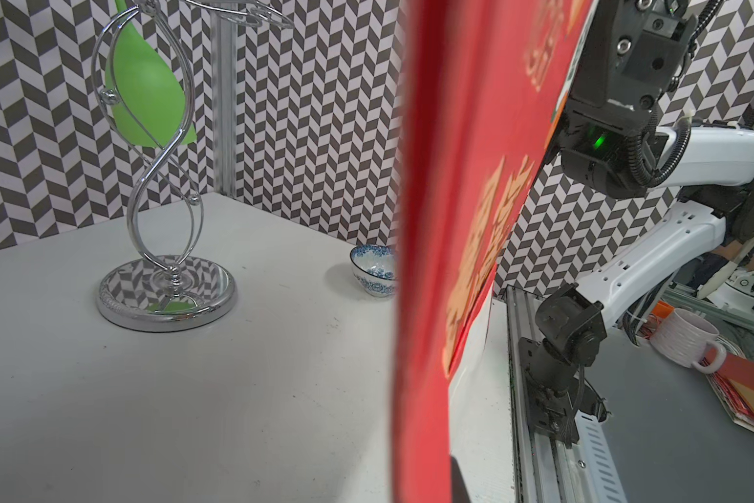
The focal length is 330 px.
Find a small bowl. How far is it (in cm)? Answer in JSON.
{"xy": [373, 259], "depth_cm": 62.2}
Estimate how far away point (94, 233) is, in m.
0.502
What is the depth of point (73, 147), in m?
0.487
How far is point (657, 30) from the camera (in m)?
0.190
